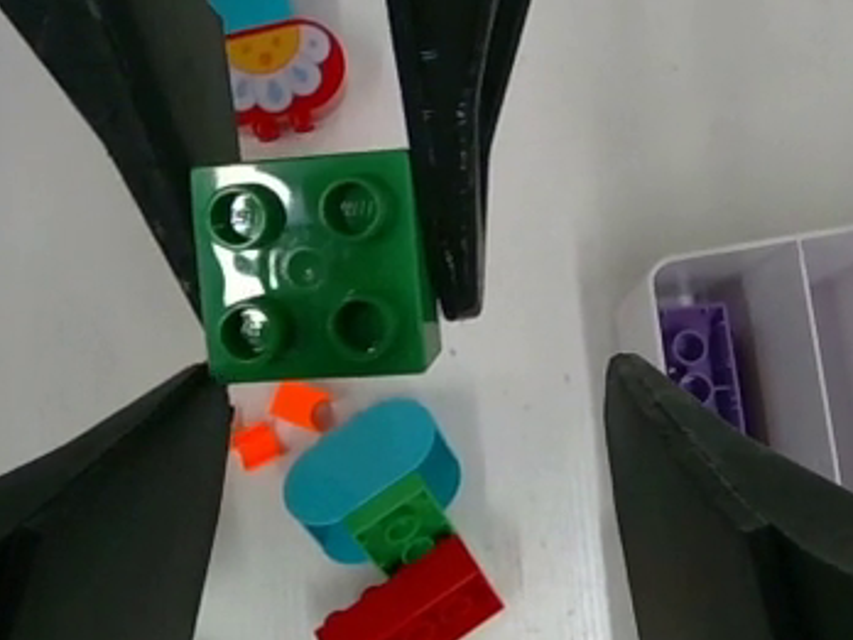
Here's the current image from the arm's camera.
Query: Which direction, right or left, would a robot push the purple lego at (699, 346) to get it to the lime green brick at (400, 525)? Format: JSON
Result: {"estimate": "left"}
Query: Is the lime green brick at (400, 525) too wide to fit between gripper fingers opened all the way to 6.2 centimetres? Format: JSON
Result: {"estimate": false}
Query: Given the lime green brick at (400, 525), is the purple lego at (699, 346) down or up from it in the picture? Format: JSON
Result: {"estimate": "up"}
